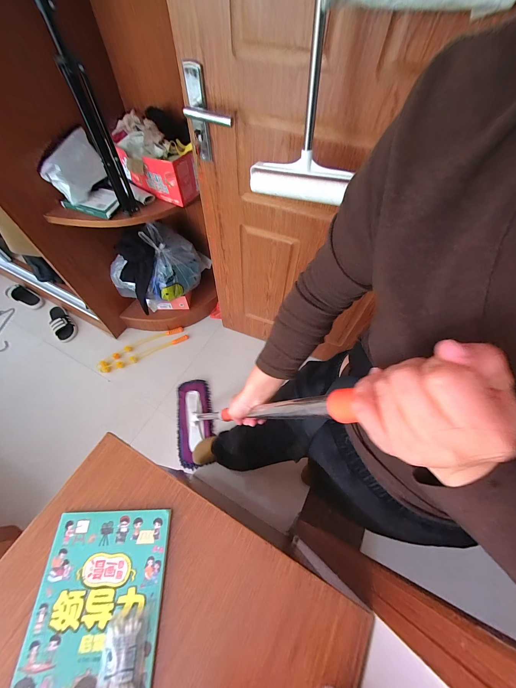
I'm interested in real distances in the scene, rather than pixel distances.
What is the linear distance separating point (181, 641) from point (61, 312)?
5.823ft

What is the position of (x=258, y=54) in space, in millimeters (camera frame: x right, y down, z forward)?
(0, -588, 511)

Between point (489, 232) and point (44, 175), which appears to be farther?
point (44, 175)

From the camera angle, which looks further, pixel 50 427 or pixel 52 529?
pixel 50 427

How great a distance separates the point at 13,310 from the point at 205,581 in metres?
1.955

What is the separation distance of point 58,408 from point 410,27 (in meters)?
1.818

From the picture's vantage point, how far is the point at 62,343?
57.58 inches

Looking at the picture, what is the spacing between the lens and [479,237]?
0.153 metres

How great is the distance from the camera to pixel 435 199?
15.4cm

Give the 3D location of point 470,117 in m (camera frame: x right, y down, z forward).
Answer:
(0.115, -0.123, 0.137)

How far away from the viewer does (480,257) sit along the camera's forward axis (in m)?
0.157

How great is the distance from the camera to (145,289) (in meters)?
1.164

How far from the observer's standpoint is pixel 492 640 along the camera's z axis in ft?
0.670

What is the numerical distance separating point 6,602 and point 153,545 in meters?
0.206

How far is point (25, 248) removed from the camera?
3.146 ft

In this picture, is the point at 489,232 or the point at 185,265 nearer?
the point at 489,232

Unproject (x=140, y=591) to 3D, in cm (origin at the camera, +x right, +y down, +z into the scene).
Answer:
(-16.5, 34.7, 35.3)

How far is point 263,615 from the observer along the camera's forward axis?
35.3 cm

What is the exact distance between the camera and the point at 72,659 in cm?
32.2

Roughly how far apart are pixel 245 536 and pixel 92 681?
0.233 meters

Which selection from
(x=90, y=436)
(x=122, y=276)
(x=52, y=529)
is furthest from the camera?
(x=90, y=436)

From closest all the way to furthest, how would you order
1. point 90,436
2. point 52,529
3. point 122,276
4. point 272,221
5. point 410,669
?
1. point 410,669
2. point 52,529
3. point 272,221
4. point 122,276
5. point 90,436

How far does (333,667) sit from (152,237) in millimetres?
1361
